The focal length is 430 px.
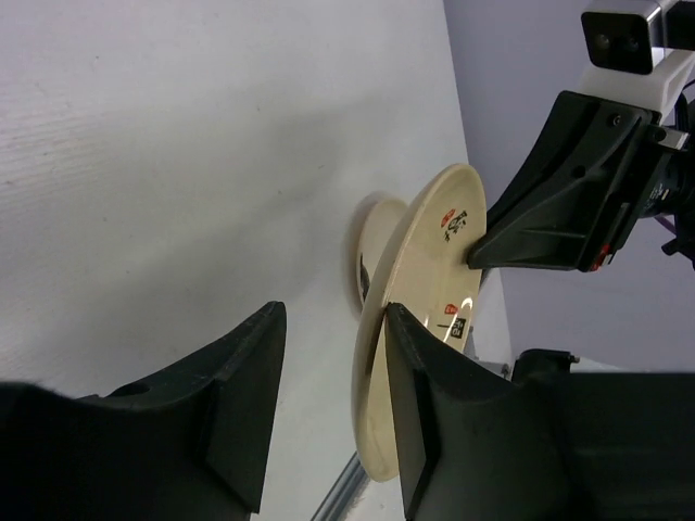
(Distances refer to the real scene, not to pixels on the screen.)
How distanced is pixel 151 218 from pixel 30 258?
0.064 meters

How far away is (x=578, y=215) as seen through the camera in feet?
0.836

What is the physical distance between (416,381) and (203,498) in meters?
0.043

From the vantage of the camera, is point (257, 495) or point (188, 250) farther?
point (188, 250)

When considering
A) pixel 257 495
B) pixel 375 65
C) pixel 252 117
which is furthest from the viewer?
pixel 375 65

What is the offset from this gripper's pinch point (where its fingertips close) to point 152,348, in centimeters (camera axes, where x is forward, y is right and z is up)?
(9.6, -10.9, -3.2)

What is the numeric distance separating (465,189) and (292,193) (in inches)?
6.77

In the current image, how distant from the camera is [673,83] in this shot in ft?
0.757

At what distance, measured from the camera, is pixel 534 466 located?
1.37 inches

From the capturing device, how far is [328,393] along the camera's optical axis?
15.21 inches

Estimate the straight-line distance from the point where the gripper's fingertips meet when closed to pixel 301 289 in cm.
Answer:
20.8

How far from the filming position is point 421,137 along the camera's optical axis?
21.71 inches

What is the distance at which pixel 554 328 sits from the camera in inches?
33.31

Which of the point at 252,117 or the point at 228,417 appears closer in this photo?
the point at 228,417

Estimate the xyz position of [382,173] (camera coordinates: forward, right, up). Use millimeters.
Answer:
(467, 35, 102)

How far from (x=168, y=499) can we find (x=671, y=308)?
88.2 cm

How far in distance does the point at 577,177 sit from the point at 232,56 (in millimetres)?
239

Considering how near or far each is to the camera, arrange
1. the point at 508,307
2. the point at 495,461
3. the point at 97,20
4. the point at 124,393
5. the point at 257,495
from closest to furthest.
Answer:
the point at 495,461 < the point at 124,393 < the point at 257,495 < the point at 97,20 < the point at 508,307

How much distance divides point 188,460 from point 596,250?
0.882ft

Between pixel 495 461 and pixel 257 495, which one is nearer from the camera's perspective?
pixel 495 461

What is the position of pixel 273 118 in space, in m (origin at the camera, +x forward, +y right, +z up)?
(0.327, -0.060, 0.114)

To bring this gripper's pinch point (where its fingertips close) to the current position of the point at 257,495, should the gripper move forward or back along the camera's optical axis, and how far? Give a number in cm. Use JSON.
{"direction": "back", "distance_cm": 4.4}

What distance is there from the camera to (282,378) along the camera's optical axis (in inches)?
13.25

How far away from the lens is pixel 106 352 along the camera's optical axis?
0.735ft

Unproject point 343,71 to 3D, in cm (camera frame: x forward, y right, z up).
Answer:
(40.5, -0.7, 18.7)

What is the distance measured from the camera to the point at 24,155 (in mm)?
194

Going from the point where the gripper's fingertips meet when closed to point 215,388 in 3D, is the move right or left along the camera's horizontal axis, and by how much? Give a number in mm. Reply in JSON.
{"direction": "left", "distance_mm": 18}
